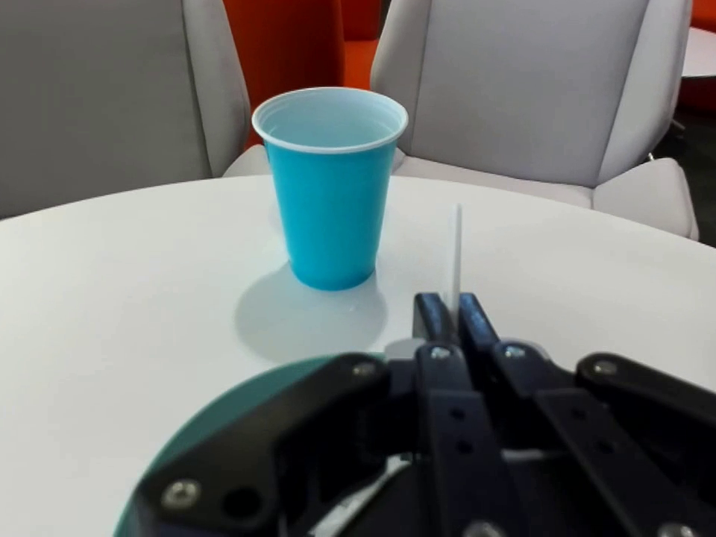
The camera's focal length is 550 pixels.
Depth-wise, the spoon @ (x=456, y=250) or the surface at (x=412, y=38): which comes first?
the spoon @ (x=456, y=250)
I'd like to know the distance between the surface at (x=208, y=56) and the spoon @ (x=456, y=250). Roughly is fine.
about 86 cm
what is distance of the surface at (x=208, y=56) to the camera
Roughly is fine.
about 91 cm
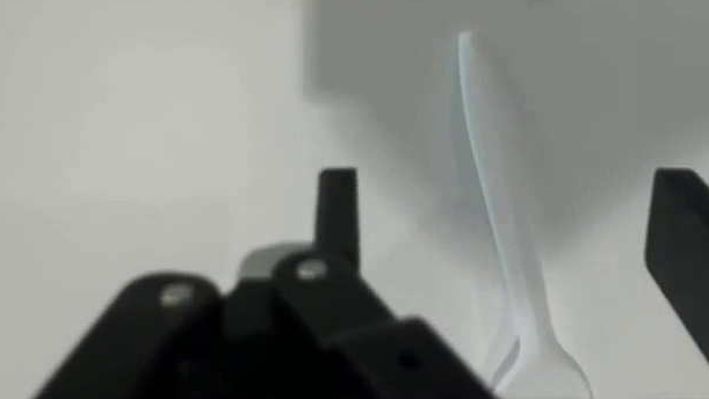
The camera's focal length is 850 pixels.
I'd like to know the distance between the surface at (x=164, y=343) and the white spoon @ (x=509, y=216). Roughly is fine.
about 14 cm
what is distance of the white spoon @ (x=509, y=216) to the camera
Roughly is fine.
about 23 cm
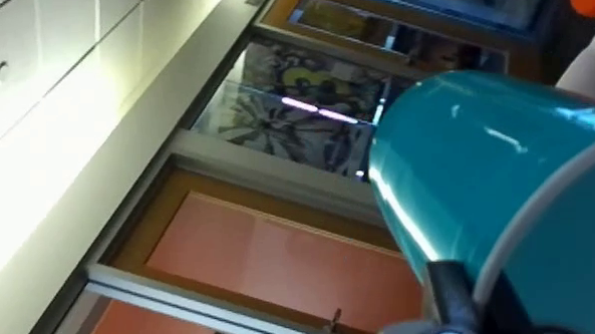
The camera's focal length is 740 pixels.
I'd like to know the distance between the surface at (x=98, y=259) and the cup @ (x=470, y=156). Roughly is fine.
about 326 cm
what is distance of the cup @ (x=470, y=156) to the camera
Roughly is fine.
about 18 cm
